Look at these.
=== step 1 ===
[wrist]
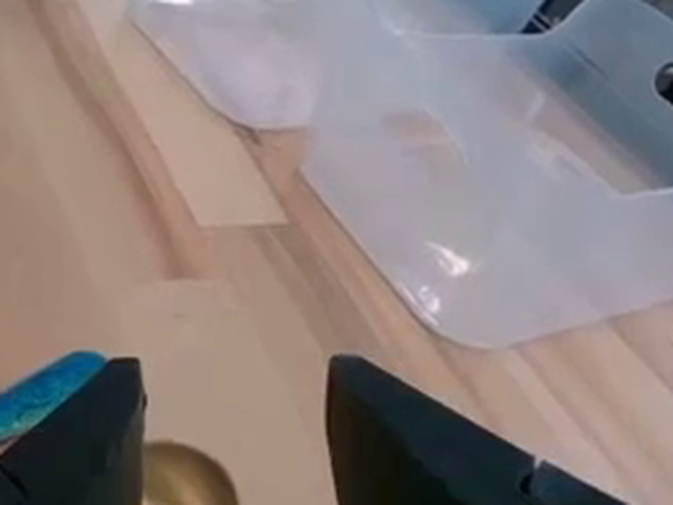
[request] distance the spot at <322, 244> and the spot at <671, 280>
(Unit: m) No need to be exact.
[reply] 0.15 metres.
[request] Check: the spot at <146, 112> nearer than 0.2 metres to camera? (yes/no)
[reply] No.
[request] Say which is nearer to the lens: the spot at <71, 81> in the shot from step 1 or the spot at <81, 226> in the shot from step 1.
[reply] The spot at <81, 226> in the shot from step 1.
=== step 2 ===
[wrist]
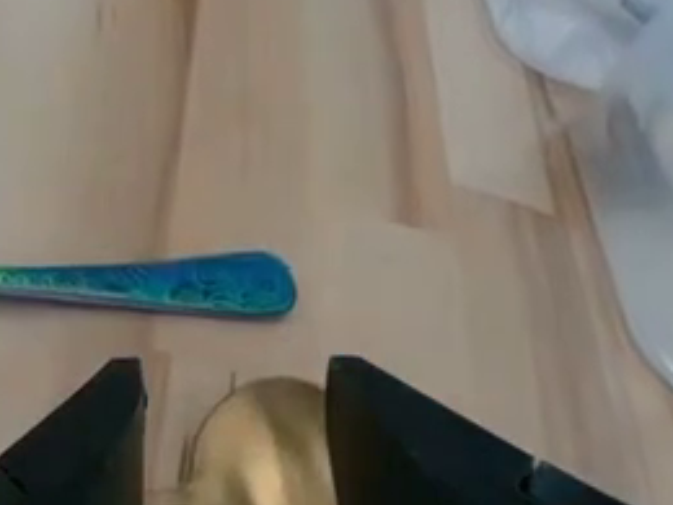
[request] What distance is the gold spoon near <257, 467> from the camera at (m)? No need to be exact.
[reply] 0.18 metres.
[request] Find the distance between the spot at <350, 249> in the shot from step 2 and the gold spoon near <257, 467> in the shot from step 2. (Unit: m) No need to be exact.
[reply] 0.09 metres.
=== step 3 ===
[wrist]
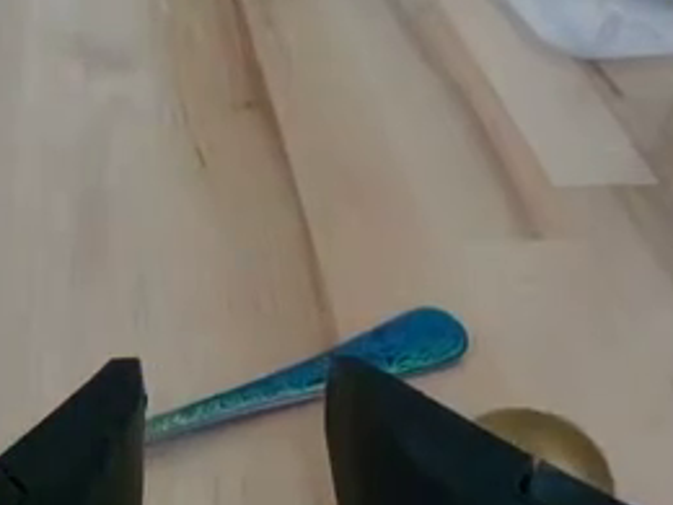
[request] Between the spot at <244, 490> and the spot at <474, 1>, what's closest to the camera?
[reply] The spot at <244, 490>.
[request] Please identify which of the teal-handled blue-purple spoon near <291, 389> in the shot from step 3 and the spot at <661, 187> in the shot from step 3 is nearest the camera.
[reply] The teal-handled blue-purple spoon near <291, 389> in the shot from step 3.
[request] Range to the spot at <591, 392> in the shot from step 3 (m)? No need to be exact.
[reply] 0.26 metres.
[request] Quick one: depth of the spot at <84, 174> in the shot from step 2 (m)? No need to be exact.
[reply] 0.22 metres.
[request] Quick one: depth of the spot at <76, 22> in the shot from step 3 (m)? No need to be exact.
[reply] 0.34 metres.
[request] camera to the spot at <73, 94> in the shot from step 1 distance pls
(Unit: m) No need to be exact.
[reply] 0.36 metres.
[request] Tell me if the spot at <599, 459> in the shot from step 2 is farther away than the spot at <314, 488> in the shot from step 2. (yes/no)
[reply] Yes.
